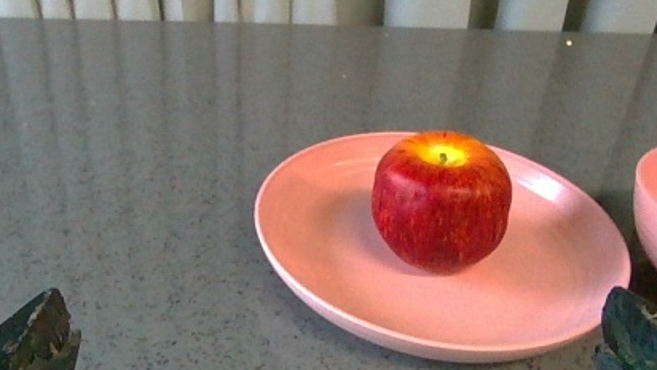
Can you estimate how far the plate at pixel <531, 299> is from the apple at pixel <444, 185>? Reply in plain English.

The real-world distance between the apple at pixel <444, 185> and the plate at pixel <531, 299> is approximately 3.1 inches.

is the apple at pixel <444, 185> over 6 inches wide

No

